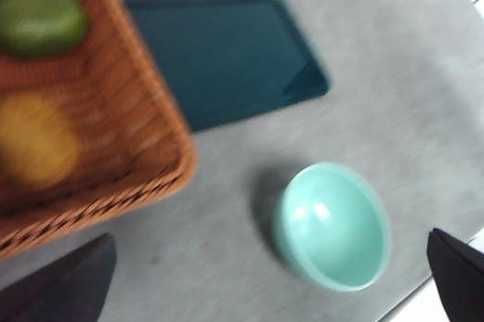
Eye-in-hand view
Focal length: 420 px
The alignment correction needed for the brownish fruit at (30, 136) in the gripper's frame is 164 mm left and 25 mm down.
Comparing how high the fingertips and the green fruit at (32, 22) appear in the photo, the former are lower.
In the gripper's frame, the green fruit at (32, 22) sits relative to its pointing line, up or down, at 43 mm up.
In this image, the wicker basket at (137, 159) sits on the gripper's left.
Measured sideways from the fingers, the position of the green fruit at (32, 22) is 182 mm left.
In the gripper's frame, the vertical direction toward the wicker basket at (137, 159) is down.
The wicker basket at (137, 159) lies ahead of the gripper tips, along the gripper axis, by 221 mm.
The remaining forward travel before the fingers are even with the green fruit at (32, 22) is 224 mm.
